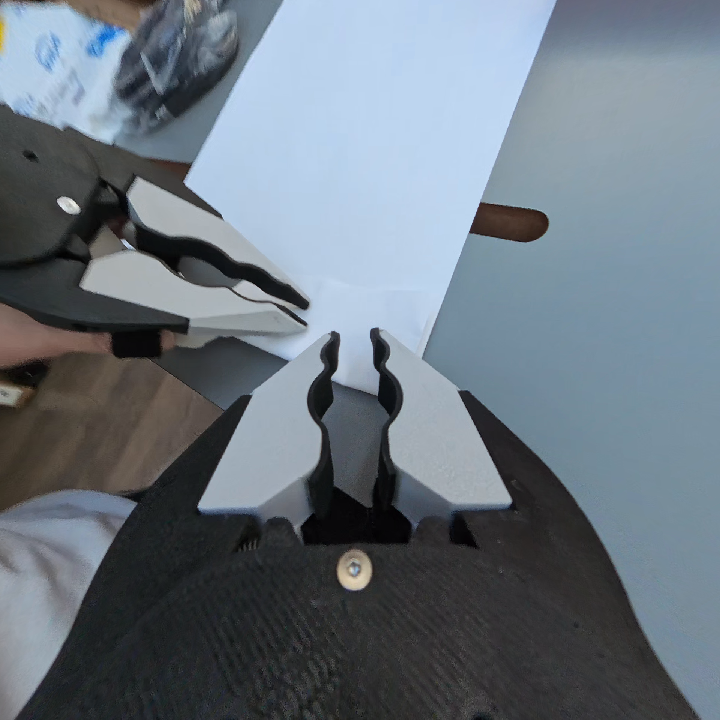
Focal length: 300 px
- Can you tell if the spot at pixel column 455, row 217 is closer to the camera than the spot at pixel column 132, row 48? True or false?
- true
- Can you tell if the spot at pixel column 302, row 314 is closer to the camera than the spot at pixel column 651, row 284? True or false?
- false
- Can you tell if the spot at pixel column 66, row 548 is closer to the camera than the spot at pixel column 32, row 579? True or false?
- false
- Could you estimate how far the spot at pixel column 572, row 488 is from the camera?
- 12.3 centimeters
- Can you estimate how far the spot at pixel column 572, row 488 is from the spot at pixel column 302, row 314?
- 16.6 centimeters
